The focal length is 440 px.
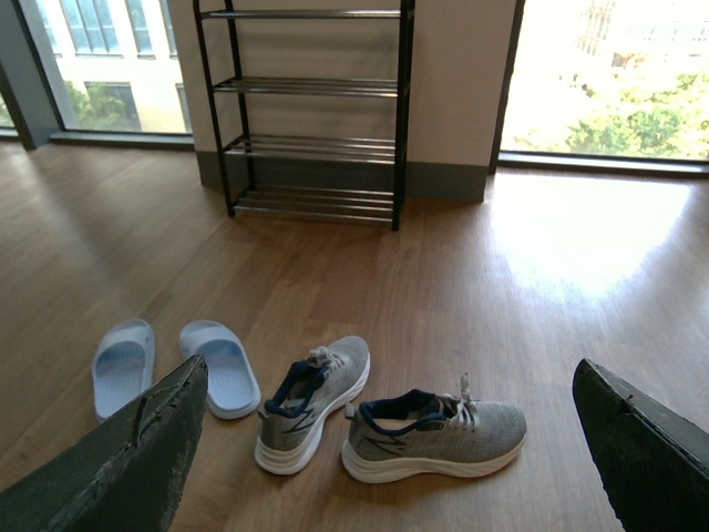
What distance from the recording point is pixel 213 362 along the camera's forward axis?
29.38 inches

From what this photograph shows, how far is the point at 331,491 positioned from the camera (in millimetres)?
604

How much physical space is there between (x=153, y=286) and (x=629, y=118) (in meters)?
1.720

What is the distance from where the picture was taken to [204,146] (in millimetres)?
1452

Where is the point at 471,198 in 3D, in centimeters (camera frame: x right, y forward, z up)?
(36.7, 138.8, 22.7)

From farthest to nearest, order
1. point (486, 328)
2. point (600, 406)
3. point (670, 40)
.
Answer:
point (670, 40) → point (486, 328) → point (600, 406)

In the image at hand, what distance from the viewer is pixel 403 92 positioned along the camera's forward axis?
44.16 inches

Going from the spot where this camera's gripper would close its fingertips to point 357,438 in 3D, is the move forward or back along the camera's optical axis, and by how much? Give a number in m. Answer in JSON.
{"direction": "forward", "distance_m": 0.499}

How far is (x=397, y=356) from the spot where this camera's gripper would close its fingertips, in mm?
724

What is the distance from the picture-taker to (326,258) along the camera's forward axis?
109.8 centimetres

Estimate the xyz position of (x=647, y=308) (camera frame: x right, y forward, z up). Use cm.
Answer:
(61.7, 92.1, -7.9)

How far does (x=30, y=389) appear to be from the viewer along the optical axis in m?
0.755

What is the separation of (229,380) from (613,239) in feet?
3.402

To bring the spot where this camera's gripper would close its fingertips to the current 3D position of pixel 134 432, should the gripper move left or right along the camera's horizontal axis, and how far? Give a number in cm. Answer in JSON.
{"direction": "left", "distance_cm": 4.4}

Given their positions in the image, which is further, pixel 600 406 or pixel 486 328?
pixel 486 328

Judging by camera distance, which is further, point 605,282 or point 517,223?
point 517,223

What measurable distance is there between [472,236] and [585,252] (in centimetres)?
28.4

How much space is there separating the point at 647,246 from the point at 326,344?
895 millimetres

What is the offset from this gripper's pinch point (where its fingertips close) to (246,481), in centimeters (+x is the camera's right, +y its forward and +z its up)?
(-16.0, 51.6, -27.3)

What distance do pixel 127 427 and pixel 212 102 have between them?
52.75 inches

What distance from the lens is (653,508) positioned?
76mm

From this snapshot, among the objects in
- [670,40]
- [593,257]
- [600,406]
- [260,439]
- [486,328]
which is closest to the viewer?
[600,406]

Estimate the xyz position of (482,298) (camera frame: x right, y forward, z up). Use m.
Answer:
(0.278, 0.959, -0.060)

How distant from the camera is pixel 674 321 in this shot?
88.3 cm

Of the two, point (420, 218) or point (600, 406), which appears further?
point (420, 218)

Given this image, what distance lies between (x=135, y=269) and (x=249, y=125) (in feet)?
1.929

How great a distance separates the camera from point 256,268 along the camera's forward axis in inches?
41.68
